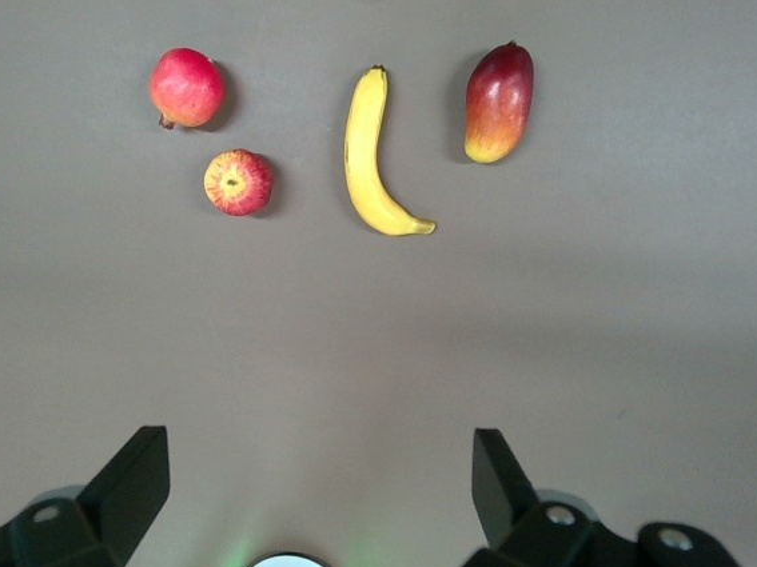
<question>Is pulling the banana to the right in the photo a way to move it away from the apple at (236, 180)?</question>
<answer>yes</answer>
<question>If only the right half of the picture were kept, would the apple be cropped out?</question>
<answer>yes</answer>
